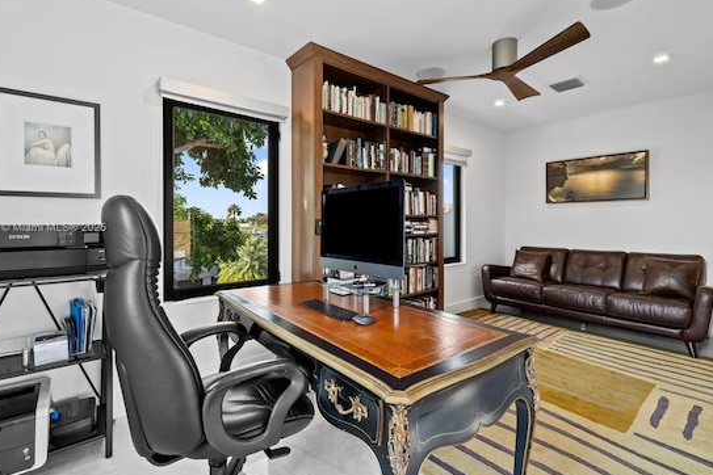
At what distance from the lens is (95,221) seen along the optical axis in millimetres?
2205

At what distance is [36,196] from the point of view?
2009 mm

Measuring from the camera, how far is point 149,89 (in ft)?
7.74

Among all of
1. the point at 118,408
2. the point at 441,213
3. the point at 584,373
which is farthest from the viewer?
the point at 441,213

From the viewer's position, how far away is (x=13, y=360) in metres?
1.77

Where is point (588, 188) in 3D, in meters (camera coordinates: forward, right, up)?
(4.54, 2.93, 0.63)

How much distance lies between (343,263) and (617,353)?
291 centimetres

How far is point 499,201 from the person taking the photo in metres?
5.32

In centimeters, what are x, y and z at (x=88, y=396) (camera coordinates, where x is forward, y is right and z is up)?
(219, -159, -94)

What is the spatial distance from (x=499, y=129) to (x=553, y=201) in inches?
49.7

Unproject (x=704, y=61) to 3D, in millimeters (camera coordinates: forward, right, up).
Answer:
(3008, 2938, 1494)

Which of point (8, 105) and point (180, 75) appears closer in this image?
point (8, 105)

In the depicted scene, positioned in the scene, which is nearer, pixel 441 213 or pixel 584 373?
pixel 584 373

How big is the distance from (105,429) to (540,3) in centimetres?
343

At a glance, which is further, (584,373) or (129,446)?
(584,373)

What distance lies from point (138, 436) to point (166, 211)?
1.63m

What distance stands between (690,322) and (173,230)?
171 inches

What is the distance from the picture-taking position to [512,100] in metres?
3.95

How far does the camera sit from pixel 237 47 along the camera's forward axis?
2726 millimetres

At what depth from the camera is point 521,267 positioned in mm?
4636

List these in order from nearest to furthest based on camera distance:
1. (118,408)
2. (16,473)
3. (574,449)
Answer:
(16,473), (574,449), (118,408)

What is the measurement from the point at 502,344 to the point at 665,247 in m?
4.10

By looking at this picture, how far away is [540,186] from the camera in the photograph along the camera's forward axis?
5.02m
